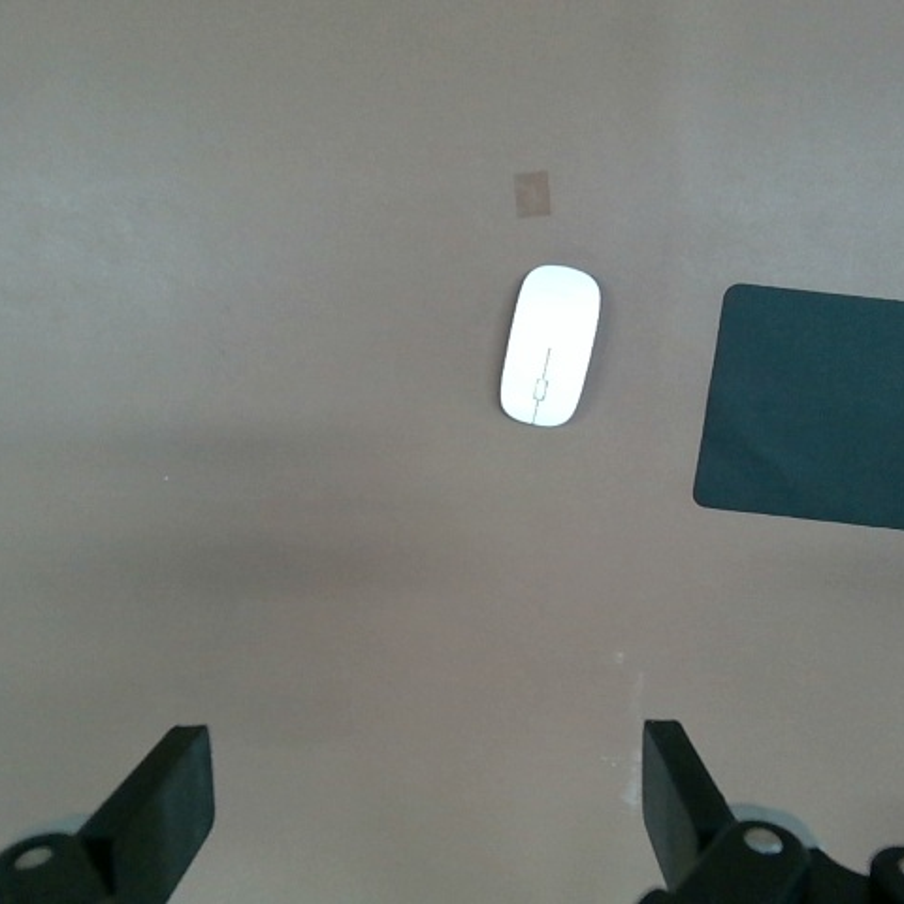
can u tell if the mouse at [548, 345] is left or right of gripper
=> right
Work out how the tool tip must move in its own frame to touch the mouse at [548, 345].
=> right by 2.4 inches, up by 4.4 inches, forward by 14.2 inches
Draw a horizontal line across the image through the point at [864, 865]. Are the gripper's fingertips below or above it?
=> above
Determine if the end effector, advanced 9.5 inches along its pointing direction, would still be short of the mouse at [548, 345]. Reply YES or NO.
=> YES
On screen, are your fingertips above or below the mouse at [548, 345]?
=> below
